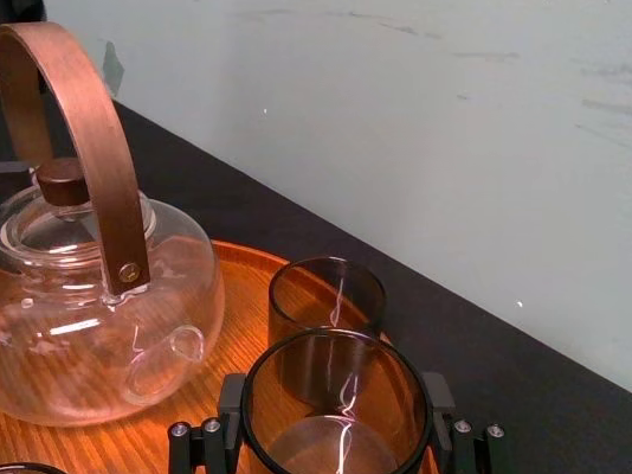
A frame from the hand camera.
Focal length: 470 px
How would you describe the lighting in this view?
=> Dim, with some bright reflections
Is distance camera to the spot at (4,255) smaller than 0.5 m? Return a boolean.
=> True
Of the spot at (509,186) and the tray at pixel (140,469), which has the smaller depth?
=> The tray at pixel (140,469) is closer.
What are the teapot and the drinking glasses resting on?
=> They are on a round, orange-brown wood-grain tray.
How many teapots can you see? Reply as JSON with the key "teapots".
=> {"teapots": 1}
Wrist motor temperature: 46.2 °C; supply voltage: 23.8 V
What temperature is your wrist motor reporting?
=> My wrist motor is reporting 46.2 °C.
